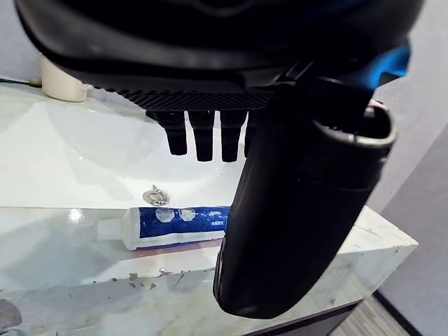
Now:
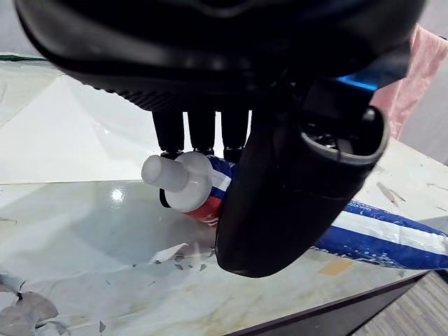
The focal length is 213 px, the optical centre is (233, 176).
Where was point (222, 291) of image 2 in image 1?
[172, 310]
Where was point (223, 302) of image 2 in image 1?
[173, 322]
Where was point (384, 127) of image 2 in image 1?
on the gripper
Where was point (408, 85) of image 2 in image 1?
hidden
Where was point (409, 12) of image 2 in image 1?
on the gripper
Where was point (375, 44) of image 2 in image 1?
on the gripper
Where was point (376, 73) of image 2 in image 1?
on the gripper
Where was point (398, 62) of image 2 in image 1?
on the gripper
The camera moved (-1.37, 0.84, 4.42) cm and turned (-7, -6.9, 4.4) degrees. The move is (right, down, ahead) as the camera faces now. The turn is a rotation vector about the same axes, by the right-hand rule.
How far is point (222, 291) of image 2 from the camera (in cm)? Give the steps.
In image 1: (172, 310)
Lens distortion: small
Without the rotation = (172, 310) rotated by (7, 6.9, -4.4) degrees = (210, 276)
Parallax in y = 276 - 291 = -15 px
Pixels from centre = 276 - 176 = 100 px
Depth = (focal length · move down - pixels from centre · move ahead) / parallax = (213 · 0.84 - 100 · 4.42) / (-15) = (178.92 - 442) / (-15) = -263.08 / (-15) = 17.5 cm
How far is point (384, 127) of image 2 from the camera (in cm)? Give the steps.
In image 1: it moves with the camera, so can't triangulate
Estimated depth ≈ 5.7 cm
